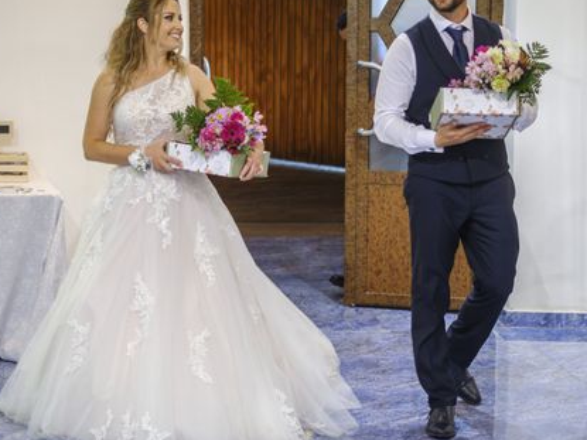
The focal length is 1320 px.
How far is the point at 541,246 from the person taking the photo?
679cm

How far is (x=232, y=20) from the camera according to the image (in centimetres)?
1598

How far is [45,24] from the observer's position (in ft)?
21.4

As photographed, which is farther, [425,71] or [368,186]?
[368,186]

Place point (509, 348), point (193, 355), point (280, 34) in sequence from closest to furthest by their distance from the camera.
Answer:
point (193, 355)
point (509, 348)
point (280, 34)

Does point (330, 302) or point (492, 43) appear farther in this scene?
point (330, 302)

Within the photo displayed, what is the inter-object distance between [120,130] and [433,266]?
1297 mm

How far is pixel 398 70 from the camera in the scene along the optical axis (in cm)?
466

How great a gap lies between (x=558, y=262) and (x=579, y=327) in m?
0.35

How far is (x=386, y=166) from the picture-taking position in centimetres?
715

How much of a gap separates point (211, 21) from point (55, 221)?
10435mm

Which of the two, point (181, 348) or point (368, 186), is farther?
point (368, 186)

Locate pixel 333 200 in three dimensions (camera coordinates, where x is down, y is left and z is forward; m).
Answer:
(-0.18, -0.37, 12.28)

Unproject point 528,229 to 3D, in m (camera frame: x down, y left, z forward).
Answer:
(0.05, -1.21, 6.78)

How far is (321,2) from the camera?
15501mm

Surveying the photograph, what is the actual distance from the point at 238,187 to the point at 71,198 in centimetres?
701

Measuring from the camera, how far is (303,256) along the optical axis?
8.97 m

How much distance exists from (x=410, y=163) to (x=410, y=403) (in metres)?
1.08

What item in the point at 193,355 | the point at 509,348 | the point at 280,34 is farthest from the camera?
the point at 280,34

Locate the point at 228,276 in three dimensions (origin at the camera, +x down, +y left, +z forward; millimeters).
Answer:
(207, 239, 4857)

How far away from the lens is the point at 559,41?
667 cm

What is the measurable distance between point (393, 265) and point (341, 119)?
27.6 feet

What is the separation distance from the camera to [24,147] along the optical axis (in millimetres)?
6525
